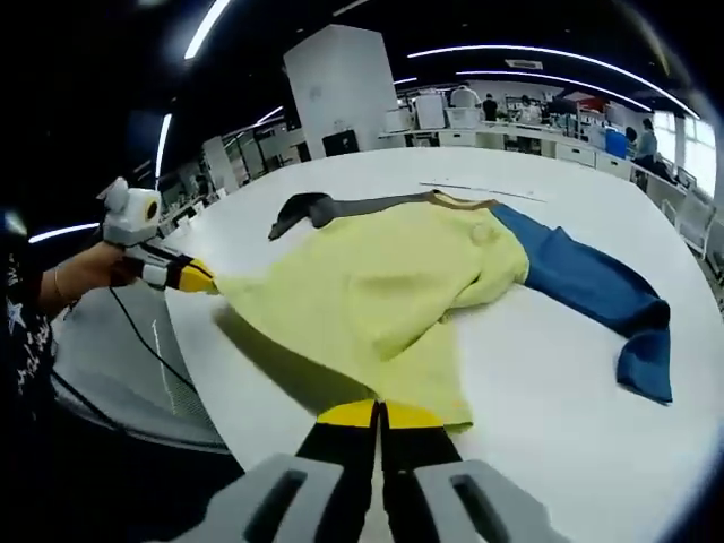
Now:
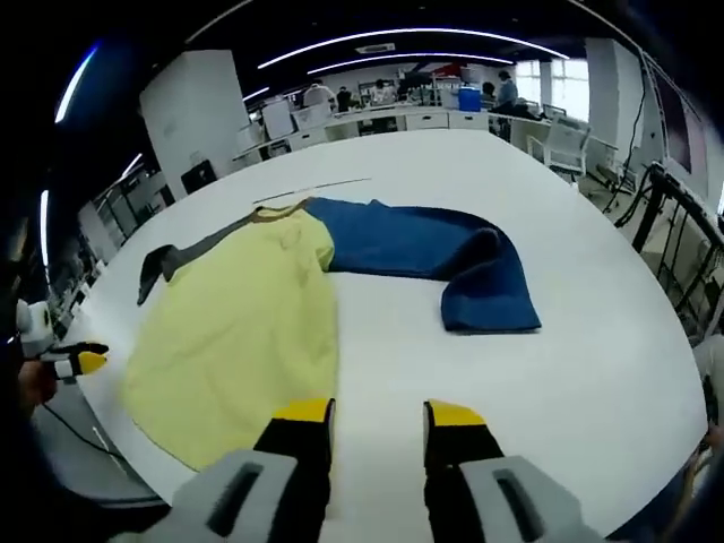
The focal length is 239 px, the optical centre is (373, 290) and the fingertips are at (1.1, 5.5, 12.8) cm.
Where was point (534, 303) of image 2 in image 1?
[670, 377]
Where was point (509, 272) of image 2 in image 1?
[664, 343]
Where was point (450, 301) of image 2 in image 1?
[626, 356]
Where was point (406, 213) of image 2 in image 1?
[588, 252]
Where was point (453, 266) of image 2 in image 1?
[631, 323]
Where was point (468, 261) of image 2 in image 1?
[643, 324]
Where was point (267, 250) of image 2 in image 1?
[453, 236]
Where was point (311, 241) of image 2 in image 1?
[505, 246]
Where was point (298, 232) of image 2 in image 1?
[489, 231]
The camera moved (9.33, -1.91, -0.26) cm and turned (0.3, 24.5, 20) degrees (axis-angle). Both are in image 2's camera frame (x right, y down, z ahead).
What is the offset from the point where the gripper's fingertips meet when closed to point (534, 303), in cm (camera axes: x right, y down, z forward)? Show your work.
Same point in image 1: (670, 377)
Lens distortion: too large to triangulate
Depth by eye ~ 18.0 cm
Right of the camera ~ 14.4 cm
Down from the camera ~ 1.2 cm
Offset = (right, down, depth) - fingertips = (14.4, 1.2, 18.0) - (1.1, 5.5, 12.8) = (13.3, -4.3, 5.2) cm
Between the fingers? no
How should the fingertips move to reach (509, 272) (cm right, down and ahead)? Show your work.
Same point in image 1: (664, 343)
Lens distortion: too large to triangulate
Depth by eye ~ 20.1 cm
Right of the camera ~ 12.9 cm
Down from the camera ~ -1.8 cm
Offset = (right, down, depth) - fingertips = (12.9, -1.8, 20.1) - (1.1, 5.5, 12.8) = (11.8, -7.3, 7.3) cm
Between the fingers? no
